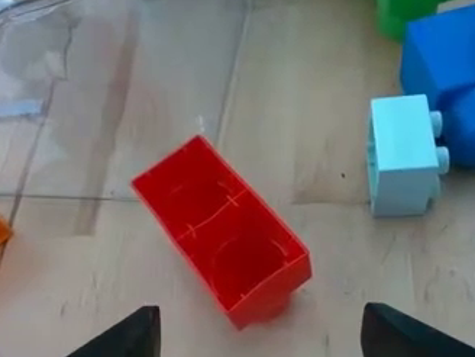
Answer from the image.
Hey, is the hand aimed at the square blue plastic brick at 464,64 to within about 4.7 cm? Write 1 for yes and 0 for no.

0

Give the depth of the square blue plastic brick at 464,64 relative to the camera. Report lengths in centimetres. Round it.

17 cm

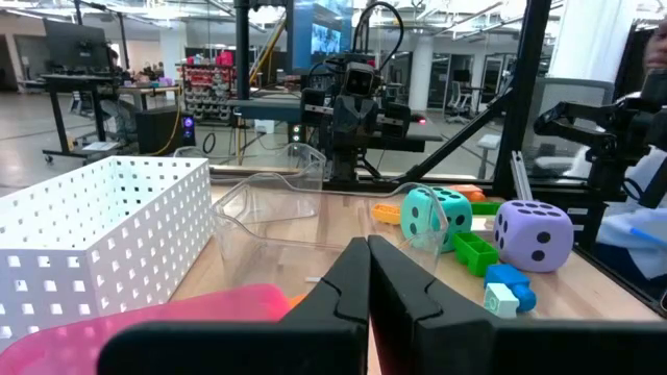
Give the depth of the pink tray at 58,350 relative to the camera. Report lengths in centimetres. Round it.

24 cm

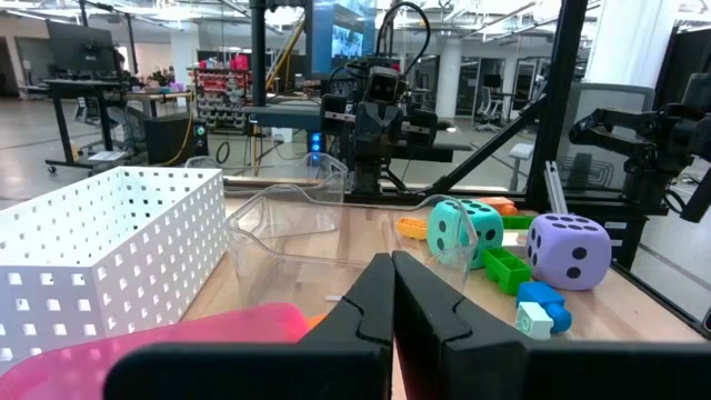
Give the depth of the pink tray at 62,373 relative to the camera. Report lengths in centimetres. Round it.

24 cm

